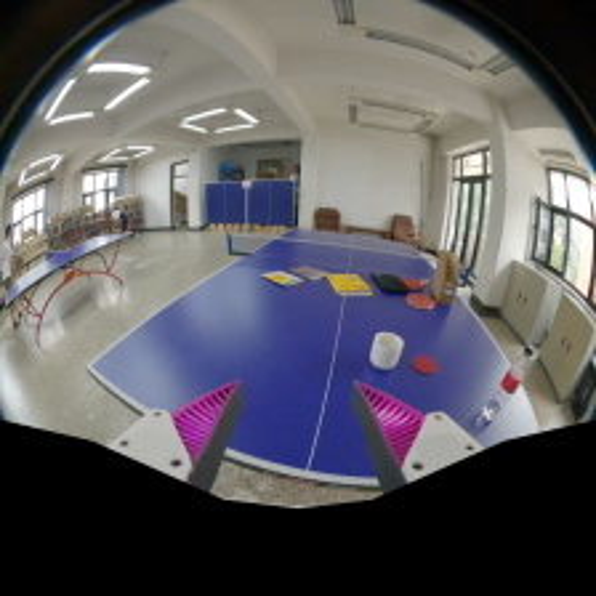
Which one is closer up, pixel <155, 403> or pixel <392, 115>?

Pixel <155, 403>.

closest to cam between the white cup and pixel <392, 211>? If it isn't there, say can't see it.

The white cup.

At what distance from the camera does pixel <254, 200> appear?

Approx. 650 centimetres.

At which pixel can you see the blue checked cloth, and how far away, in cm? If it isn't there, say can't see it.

can't see it

